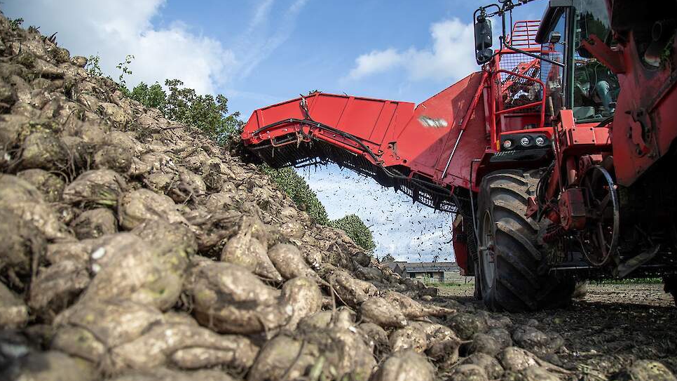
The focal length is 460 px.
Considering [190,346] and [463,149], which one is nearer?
[190,346]

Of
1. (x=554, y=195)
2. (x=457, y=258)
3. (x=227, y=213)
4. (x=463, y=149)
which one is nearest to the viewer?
(x=227, y=213)

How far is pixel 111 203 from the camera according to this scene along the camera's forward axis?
3065mm

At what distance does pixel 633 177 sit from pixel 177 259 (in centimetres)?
306

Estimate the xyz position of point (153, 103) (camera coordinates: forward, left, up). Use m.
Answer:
(11.93, 4.79, 2.25)

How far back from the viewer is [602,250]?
368 centimetres

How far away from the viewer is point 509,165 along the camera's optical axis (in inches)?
233

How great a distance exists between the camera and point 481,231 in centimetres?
620

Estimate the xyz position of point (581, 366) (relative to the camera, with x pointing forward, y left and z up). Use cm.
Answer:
(314, -166, -120)

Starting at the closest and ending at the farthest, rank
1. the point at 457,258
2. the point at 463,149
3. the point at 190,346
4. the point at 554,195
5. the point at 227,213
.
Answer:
the point at 190,346
the point at 227,213
the point at 554,195
the point at 463,149
the point at 457,258

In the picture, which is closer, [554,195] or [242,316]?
[242,316]

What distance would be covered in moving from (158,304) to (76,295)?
0.40m

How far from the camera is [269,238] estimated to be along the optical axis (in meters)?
3.56

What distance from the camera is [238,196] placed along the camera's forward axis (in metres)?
5.05

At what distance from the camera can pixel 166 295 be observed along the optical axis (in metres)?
2.22

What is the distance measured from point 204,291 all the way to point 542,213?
3.54 meters

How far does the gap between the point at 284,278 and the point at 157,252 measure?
1149mm

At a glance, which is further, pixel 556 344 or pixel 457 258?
pixel 457 258

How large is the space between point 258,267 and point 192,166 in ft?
7.58

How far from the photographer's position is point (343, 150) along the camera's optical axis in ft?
26.7

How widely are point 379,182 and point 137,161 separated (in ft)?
16.8

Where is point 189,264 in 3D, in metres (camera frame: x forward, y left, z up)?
(2.50, 0.81, -0.40)

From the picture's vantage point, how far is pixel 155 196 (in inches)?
129
